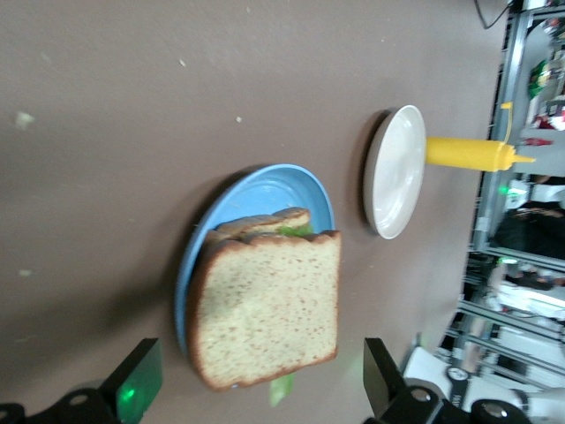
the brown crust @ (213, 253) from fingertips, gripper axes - 3.9 cm to the left / 3.0 cm up / 7.3 cm forward
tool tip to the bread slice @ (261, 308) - 10.2 cm
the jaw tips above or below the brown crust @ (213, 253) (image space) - below
